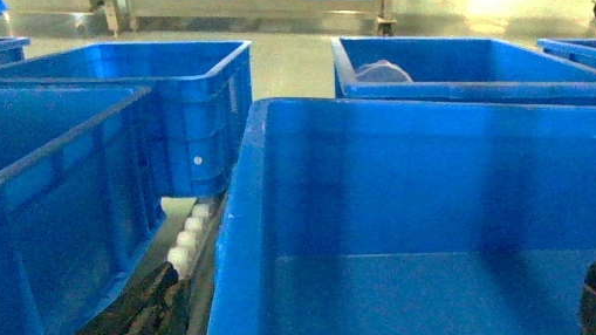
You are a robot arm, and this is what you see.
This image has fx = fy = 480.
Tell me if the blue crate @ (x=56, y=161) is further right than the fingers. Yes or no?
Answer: no
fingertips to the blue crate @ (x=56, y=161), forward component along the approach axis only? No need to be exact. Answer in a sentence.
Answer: Only counting the approach direction, the blue crate @ (x=56, y=161) is forward of the fingertip plane by 228mm.
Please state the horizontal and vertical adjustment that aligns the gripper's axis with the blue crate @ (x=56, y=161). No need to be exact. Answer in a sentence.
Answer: It's 215mm to the left and 94mm down in the gripper's frame.
